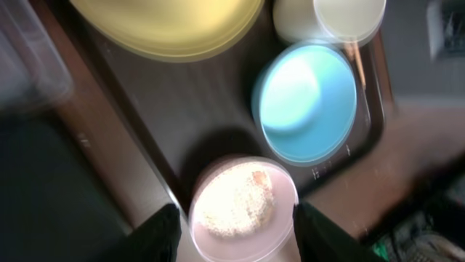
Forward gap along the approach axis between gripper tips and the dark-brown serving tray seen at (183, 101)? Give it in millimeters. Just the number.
160
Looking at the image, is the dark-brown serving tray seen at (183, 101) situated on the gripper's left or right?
left
